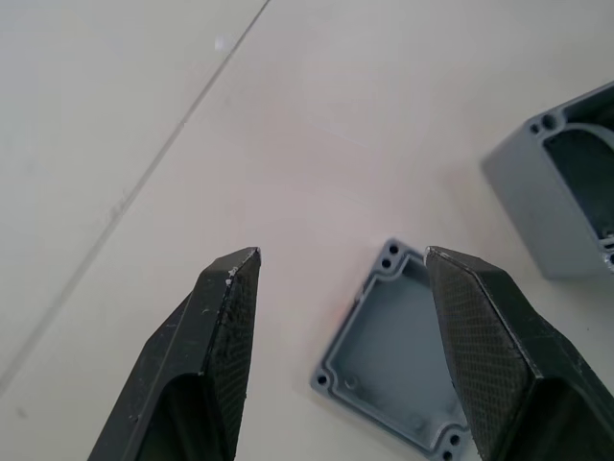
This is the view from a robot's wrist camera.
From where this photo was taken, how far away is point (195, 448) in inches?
2.4 inches.
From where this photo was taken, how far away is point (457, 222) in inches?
7.3 inches.
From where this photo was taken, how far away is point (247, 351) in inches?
3.1 inches.
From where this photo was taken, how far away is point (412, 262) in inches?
6.9 inches.
